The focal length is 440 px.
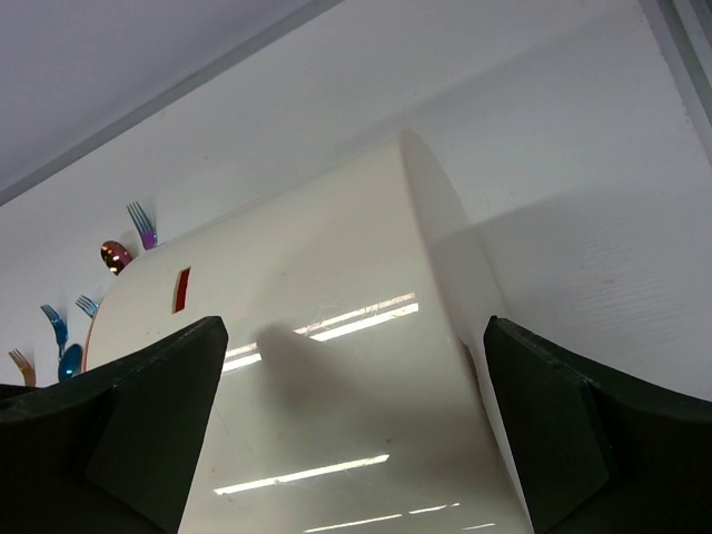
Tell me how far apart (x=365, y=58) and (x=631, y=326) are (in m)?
0.334

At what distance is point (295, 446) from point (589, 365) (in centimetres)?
9.4

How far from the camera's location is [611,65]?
340 millimetres

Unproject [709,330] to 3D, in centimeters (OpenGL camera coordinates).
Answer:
(24.7, -4.5, -30.0)

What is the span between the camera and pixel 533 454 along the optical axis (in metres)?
0.108

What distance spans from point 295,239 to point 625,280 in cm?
27.8

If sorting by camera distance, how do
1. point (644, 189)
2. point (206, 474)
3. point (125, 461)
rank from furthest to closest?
point (644, 189) > point (206, 474) > point (125, 461)

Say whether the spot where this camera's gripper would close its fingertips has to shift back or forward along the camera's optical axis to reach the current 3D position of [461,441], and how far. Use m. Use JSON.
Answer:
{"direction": "back", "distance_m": 0.021}

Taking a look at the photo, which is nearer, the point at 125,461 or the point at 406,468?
the point at 125,461

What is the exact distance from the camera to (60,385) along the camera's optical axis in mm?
87

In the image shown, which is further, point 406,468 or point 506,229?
point 506,229

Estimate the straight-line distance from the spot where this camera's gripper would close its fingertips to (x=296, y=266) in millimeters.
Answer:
29

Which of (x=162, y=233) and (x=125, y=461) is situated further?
(x=162, y=233)

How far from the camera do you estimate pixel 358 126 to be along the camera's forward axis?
16.85 inches

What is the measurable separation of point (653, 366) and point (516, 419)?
10.26 inches

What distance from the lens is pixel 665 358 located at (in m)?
0.309

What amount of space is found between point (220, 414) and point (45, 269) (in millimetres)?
604

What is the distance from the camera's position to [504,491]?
12.8cm

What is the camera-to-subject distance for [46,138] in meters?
0.594

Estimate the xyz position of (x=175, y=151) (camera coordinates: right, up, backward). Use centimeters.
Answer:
(-21.4, 13.8, -52.9)

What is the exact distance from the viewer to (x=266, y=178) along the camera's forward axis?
1.537ft

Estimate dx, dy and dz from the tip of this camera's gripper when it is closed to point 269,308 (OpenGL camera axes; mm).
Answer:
(-29, 5, -5)

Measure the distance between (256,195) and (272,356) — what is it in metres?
0.348

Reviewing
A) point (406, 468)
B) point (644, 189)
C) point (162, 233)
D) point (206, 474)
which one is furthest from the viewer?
point (162, 233)

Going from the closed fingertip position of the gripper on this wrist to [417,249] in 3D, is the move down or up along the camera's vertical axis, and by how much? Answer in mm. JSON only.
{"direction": "up", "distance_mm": 26}

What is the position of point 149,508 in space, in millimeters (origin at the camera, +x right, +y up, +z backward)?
(-45, -54, -96)

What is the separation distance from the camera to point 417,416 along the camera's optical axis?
13.2 centimetres
